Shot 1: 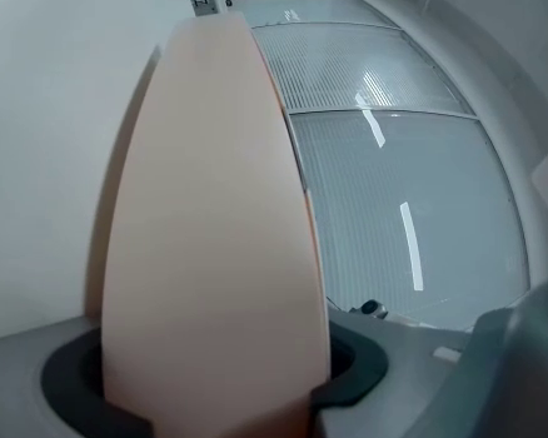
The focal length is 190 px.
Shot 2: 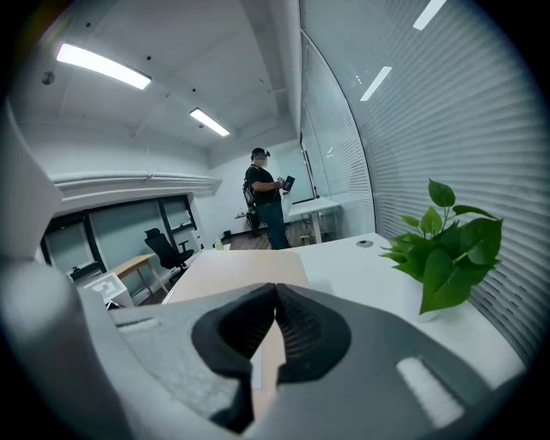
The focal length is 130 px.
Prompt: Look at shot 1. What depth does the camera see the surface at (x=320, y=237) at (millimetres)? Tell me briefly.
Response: 717 mm, roughly.

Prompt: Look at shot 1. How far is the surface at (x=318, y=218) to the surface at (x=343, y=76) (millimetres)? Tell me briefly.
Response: I'd say 883 mm.

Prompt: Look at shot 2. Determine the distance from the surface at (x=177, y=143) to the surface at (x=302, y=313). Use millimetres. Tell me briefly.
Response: Straight line: 4565 mm.

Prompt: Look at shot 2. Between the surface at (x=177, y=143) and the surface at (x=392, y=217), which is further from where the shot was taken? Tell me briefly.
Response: the surface at (x=177, y=143)

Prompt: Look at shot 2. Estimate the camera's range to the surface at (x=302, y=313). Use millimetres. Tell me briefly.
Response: It's 74 mm away.

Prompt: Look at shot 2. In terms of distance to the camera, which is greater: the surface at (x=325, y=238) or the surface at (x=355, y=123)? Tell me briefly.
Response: The surface at (x=325, y=238) is deeper.

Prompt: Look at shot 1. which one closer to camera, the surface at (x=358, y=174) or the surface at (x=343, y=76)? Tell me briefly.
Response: Should be the surface at (x=358, y=174).

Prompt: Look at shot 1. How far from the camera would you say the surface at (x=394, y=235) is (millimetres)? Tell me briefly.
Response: It's 729 mm away.

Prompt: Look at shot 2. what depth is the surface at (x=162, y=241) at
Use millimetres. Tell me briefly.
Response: Somewhere near 2041 mm.

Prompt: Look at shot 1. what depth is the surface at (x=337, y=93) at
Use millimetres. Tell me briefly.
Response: The surface at (x=337, y=93) sits about 918 mm away.

